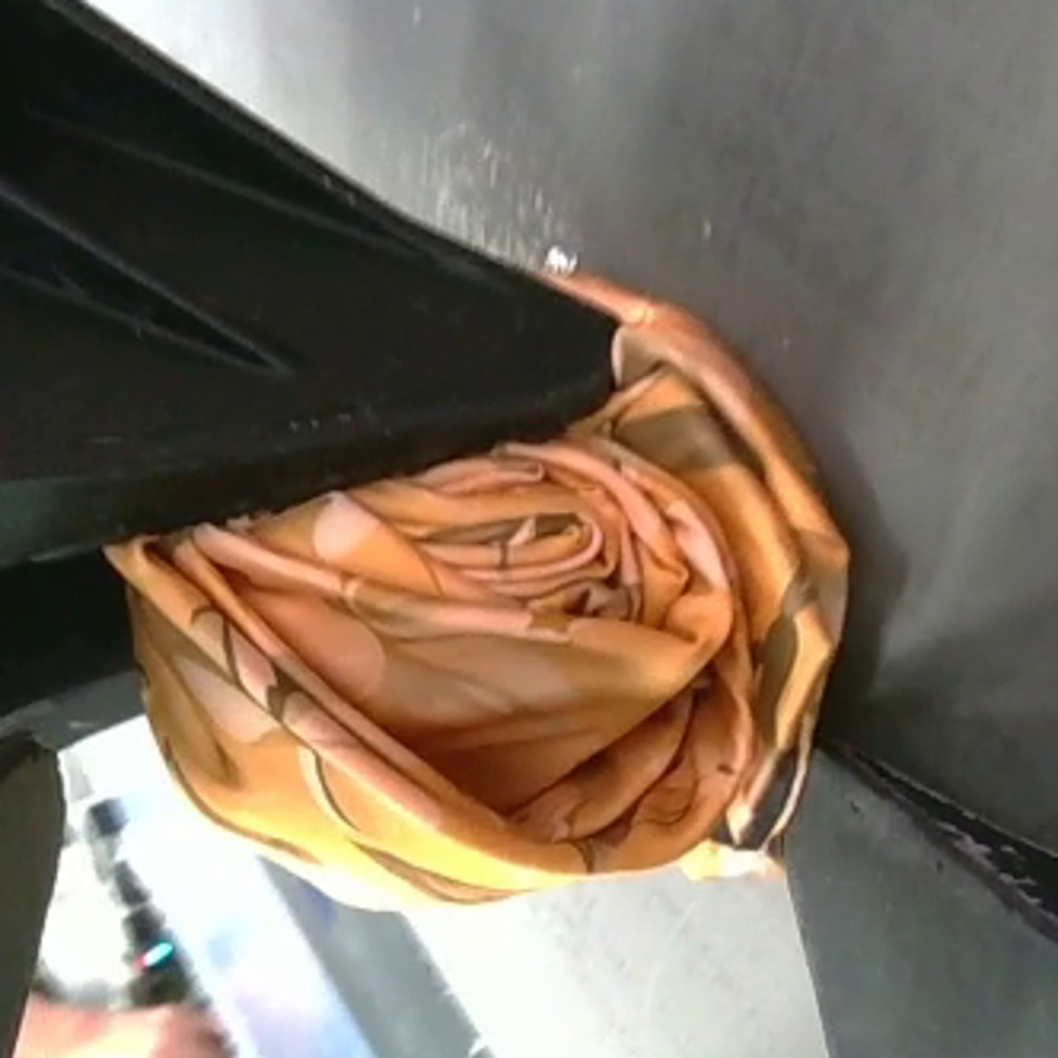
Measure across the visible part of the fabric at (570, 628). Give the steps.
Real size ~ 7.0 cm
Edge pixels: (234, 830), (813, 483)
Apparent size = sqrt((813 - 234)**2 + (830 - 483)**2) = 675 px
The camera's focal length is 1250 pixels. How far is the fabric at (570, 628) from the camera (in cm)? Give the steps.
Depth = focal length * real size / apparent size = 1250 * 7.0 / 675 = 13.0 cm
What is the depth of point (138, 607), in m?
0.13
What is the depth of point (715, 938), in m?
0.19
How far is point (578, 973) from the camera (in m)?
0.25
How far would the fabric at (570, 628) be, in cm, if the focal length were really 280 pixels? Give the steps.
Depth = focal length * real size / apparent size = 280 * 7.0 / 675 = 2.9 cm
